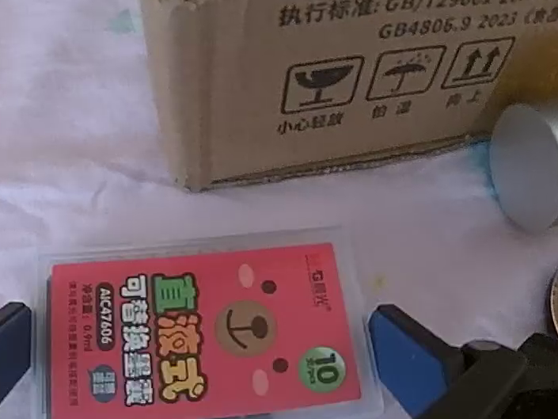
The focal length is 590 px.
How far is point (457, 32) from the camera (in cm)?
13.6
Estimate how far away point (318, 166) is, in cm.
17.8
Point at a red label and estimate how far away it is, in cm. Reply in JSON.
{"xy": [168, 339], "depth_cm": 14.1}
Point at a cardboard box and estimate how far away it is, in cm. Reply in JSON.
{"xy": [282, 74], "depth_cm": 13.8}
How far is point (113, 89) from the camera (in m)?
0.199
